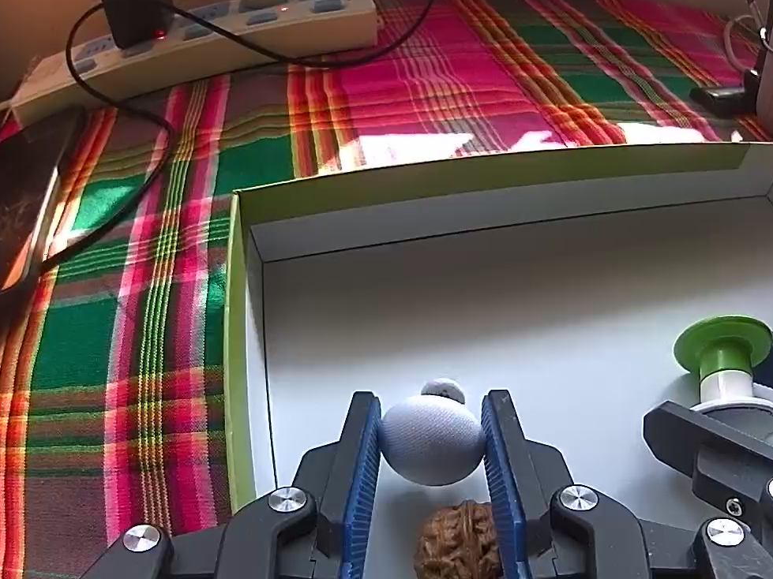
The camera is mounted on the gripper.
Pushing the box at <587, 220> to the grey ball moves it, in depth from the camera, closer
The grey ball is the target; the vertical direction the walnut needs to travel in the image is up.
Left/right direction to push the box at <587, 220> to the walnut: left.
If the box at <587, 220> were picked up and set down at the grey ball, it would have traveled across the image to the left.
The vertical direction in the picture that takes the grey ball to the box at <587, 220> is up.
